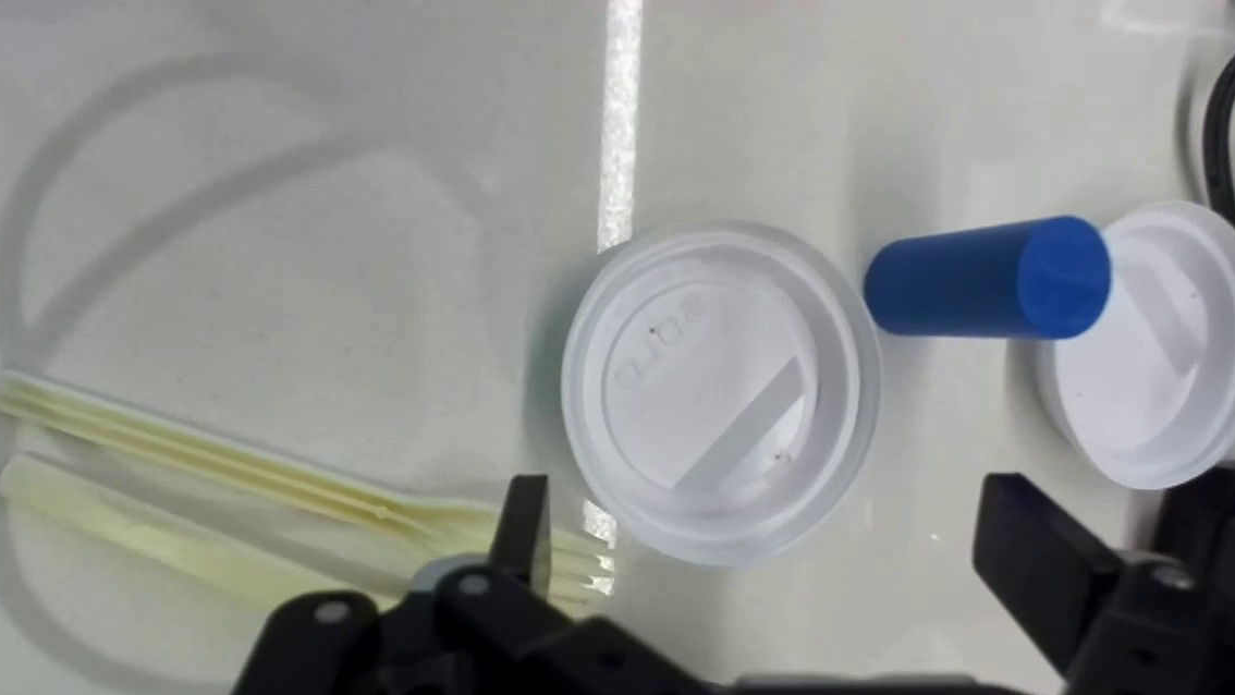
width of the blue cylinder in scene ... 28 millimetres.
the blue cylinder overall length ... 65 millimetres.
lens-to-fork distance ... 200 millimetres.
